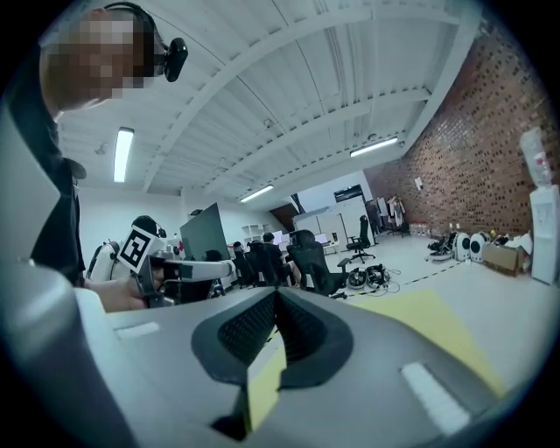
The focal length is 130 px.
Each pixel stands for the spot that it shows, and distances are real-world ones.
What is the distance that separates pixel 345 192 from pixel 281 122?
13.524 ft

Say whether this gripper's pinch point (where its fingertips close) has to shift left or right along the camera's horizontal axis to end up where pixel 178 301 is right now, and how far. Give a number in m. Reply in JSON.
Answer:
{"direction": "left", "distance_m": 0.171}

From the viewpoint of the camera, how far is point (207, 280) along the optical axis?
21.2 centimetres

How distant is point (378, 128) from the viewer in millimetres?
2228

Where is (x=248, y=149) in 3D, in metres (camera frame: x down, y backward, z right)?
(-1.432, -2.378, -0.607)

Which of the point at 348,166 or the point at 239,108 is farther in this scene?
the point at 348,166

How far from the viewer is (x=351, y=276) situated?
6.588ft

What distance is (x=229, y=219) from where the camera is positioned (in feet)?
12.99

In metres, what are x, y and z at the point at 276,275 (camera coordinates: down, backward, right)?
(0.874, -2.047, -0.044)

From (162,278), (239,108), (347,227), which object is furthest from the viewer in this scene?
(347,227)

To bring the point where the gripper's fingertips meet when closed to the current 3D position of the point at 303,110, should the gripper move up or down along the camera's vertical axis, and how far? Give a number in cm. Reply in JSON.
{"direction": "up", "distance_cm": 180.2}

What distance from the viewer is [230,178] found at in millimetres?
2973

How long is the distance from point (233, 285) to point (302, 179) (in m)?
3.77

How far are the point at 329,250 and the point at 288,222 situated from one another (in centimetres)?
182.1

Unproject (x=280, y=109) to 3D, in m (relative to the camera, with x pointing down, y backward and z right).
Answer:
(-1.665, -1.614, 0.012)

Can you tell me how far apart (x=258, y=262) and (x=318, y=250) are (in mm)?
1152

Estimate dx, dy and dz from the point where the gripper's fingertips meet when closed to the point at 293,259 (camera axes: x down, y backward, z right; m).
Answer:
(0.424, -1.504, 0.182)

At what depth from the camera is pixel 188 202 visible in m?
2.92

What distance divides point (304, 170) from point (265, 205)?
191.4cm

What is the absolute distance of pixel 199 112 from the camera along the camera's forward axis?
1.28m

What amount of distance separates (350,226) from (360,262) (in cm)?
175.1

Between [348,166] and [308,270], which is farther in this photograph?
[348,166]

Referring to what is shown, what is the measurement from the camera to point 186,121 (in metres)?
1.17

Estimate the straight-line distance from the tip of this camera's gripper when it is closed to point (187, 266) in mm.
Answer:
157

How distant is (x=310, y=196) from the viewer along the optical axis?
4.89m

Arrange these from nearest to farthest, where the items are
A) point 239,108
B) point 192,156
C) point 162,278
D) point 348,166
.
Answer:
point 162,278 < point 239,108 < point 192,156 < point 348,166

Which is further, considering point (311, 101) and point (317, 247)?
point (311, 101)
